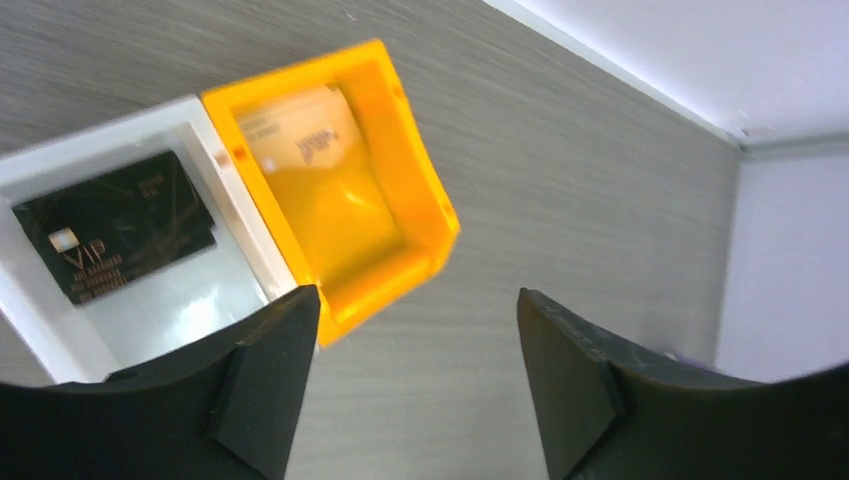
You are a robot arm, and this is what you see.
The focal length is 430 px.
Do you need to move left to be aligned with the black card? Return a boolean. true
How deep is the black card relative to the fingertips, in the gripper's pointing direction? 0.092 metres
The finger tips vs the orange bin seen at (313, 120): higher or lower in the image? lower
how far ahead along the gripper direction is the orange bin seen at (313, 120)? 0.192 metres
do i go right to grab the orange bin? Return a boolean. false
